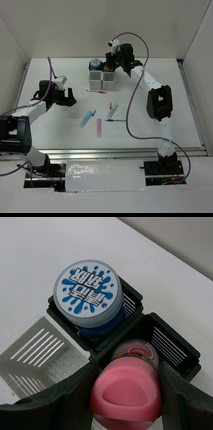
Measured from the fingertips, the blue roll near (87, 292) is 8 cm away.
